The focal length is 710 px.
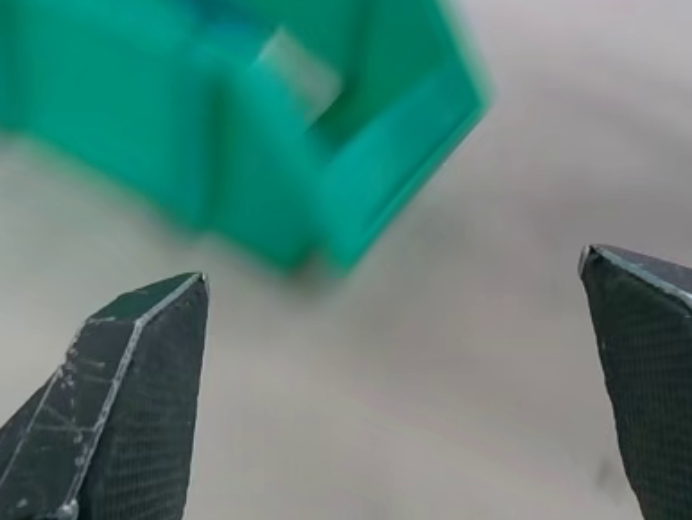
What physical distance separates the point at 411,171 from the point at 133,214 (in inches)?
3.72

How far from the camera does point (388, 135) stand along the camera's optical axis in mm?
228

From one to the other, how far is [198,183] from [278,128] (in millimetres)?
41

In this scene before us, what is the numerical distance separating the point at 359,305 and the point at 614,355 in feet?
0.430

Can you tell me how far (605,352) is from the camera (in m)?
0.096

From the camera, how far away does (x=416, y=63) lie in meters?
0.268

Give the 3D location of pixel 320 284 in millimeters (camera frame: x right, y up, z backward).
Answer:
(-8, -7, -225)

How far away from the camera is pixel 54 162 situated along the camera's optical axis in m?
0.256

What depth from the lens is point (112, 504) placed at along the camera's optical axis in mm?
64

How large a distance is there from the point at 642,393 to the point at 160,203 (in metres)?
0.184

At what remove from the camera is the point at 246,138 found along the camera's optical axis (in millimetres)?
199

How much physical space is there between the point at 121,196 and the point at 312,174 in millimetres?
85

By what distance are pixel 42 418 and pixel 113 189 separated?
19.3 cm

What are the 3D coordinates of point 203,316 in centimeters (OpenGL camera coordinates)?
(-2.1, -0.8, -10.3)

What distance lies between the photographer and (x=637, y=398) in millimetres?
85

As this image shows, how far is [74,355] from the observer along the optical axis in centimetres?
7.1

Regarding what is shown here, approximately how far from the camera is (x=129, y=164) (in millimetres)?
234

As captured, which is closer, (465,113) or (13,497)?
(13,497)

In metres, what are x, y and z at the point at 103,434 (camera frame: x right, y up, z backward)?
(-0.022, -0.016, -0.063)
